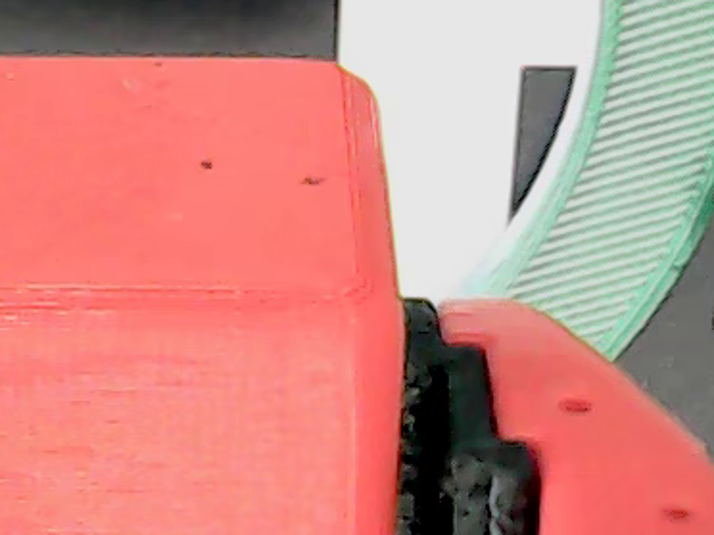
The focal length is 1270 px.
How far is the point at (551, 112) from me, looking through this camera? Reply in plain English. Answer: Depth: 75mm.
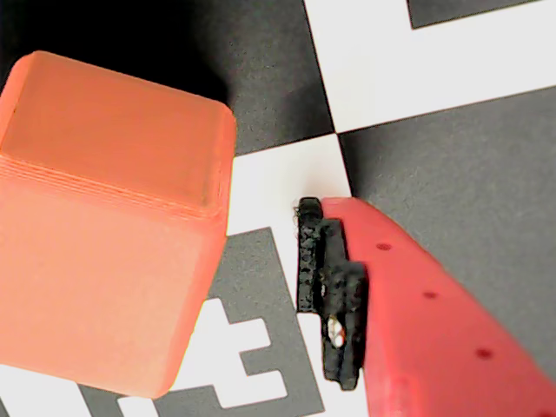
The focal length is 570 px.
How far is the point at (494, 170) from me, looking through this camera? Reply in plain English. Answer: Depth: 62mm.
